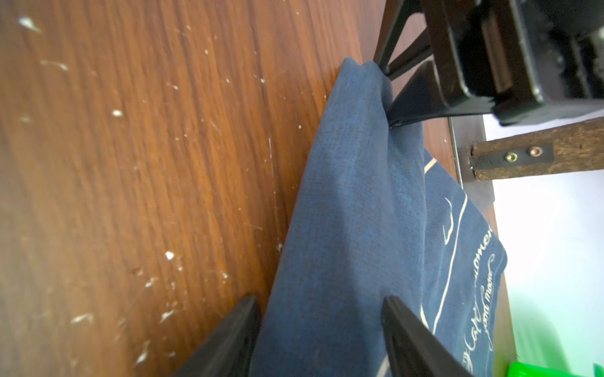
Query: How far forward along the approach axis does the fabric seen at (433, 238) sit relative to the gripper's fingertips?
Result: 0.083 m
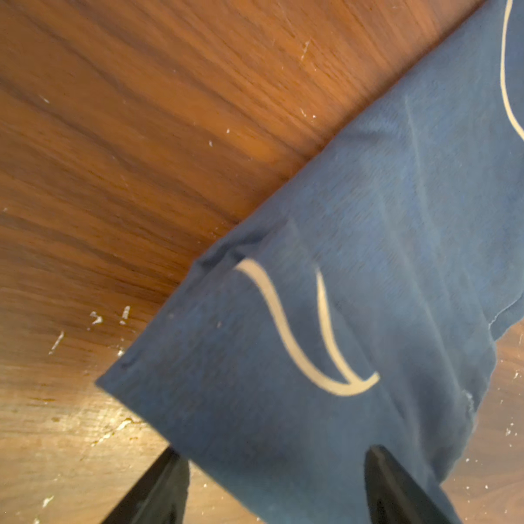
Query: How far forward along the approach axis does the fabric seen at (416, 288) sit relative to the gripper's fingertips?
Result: 0.094 m
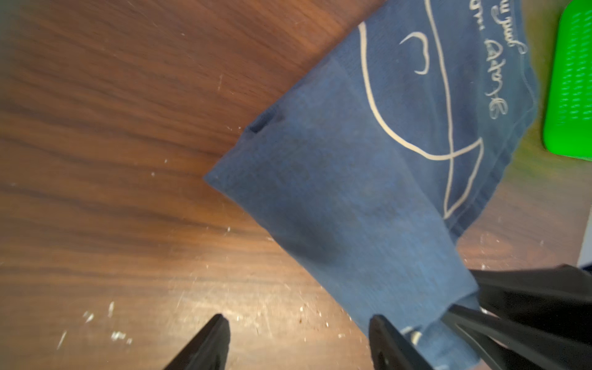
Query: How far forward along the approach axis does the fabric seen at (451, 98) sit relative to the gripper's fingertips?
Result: 0.167 m
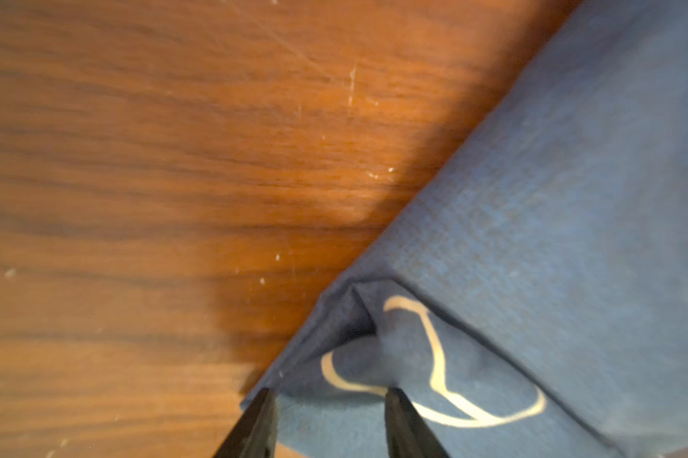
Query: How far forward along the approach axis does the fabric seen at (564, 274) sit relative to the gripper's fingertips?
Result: 0.008 m
